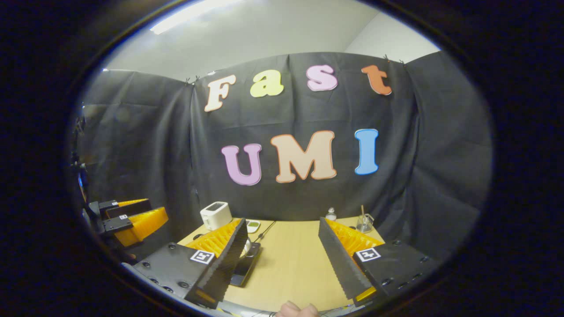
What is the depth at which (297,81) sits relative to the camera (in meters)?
0.739

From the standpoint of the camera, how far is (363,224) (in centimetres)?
61.2

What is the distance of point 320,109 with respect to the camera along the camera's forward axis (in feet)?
2.416

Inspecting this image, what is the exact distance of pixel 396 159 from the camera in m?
0.676

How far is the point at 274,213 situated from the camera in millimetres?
889

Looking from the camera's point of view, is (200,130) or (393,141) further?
(200,130)

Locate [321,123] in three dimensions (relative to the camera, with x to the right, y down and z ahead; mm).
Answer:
(219, -248, 748)

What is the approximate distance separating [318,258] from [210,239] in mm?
635

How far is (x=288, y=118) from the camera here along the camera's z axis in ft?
2.557

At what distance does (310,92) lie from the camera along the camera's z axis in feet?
2.406

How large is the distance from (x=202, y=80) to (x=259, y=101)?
2.177 feet

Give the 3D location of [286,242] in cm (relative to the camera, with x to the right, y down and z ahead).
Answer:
(1.7, 50.0, 65.7)

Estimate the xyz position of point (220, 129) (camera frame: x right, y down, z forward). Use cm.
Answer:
(-41.7, -24.9, 86.0)

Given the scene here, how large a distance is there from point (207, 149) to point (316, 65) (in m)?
0.992

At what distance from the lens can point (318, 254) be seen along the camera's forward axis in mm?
523

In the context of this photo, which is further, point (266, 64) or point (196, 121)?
point (196, 121)

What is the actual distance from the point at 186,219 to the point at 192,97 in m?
1.091

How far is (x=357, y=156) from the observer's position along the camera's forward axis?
73.8 centimetres

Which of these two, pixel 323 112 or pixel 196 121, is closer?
pixel 323 112

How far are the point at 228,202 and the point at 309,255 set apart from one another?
0.671 meters

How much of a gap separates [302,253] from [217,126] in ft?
3.283
